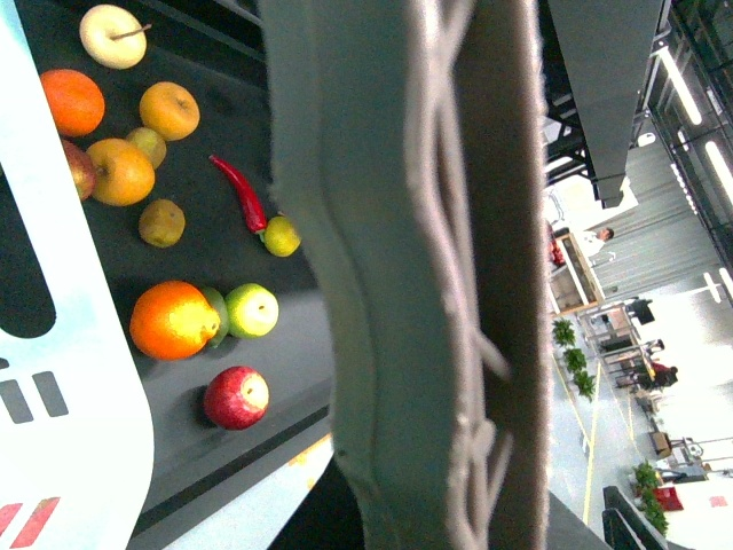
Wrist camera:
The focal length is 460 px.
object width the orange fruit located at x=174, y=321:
4 inches
